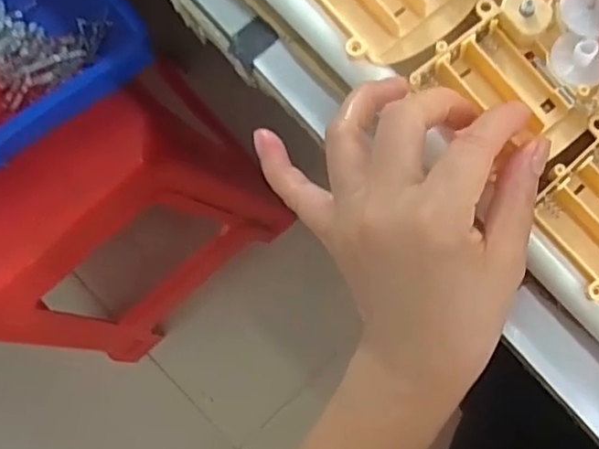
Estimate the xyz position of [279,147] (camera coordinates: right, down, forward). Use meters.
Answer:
(-0.007, -0.033, 0.279)

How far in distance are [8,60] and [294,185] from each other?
478mm

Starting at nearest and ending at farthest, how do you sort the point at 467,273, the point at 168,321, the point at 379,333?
the point at 467,273 < the point at 379,333 < the point at 168,321

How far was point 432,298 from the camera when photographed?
231 mm

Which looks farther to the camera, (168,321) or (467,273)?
(168,321)

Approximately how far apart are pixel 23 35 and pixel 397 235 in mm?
556

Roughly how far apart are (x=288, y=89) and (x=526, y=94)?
0.381ft

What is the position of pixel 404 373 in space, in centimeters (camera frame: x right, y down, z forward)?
(4.4, 6.2, 25.5)

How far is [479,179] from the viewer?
23.2cm

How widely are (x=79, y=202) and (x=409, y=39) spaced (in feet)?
1.531

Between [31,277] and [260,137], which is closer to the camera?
[260,137]

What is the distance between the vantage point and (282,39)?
31.6cm

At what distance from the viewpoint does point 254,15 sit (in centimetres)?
32.1

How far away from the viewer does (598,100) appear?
0.265 m

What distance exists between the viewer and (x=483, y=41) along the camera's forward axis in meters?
0.281

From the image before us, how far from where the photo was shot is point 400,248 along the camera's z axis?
23.2 cm

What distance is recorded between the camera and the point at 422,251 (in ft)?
0.741

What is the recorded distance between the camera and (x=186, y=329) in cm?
113.7

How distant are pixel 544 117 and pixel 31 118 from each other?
1.571ft

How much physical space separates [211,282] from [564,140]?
2.949ft

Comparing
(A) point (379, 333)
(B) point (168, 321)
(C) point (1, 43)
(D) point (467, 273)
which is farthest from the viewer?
(B) point (168, 321)

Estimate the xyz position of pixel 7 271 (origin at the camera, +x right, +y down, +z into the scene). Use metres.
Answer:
(-0.279, 0.047, 0.676)

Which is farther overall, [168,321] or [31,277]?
[168,321]
